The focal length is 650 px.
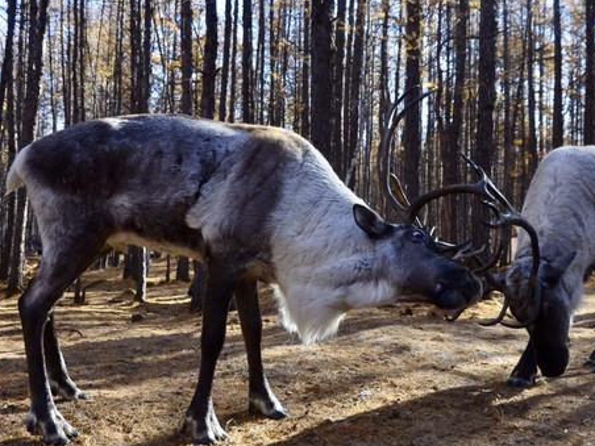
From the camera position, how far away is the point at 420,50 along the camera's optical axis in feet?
49.7

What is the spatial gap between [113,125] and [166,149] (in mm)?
505

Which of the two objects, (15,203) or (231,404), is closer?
(231,404)

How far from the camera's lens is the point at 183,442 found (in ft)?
14.5

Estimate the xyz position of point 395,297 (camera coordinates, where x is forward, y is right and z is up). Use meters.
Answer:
(4.24, 0.64, -0.49)

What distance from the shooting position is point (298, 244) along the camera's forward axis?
4451 mm

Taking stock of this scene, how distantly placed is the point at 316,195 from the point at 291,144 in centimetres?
52

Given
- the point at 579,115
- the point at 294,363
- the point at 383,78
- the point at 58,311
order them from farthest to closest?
the point at 579,115 → the point at 383,78 → the point at 58,311 → the point at 294,363

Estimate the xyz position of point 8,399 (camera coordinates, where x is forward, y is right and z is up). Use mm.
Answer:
(5341, -2355, -1434)

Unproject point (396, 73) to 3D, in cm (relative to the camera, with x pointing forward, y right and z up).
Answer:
(2171, 337, 509)

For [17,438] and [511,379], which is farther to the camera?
[511,379]

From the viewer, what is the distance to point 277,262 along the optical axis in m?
4.52

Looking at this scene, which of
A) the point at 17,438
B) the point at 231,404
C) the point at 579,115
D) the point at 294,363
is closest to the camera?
the point at 17,438

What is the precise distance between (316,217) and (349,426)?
1.54 metres

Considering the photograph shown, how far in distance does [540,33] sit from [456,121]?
59.0 ft

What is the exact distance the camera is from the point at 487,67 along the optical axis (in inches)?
421

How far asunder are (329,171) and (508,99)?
2181 centimetres

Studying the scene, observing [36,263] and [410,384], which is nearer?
[410,384]

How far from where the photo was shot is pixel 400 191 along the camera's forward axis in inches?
190

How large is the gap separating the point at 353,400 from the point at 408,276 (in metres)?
1.61

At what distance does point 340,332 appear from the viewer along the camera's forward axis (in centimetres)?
813

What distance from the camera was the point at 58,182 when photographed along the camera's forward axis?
15.7 feet

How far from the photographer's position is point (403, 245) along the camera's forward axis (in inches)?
169
